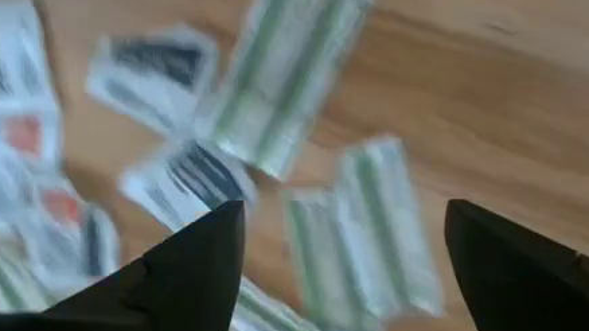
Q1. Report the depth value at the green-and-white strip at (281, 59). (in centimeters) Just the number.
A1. 17.3

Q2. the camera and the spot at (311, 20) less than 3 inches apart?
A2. no

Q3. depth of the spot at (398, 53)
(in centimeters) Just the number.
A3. 16.3

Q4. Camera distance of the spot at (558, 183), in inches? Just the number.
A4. 6.6

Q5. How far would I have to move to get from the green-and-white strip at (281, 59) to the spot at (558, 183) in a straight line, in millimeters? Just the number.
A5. 120

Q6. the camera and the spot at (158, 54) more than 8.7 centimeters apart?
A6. yes

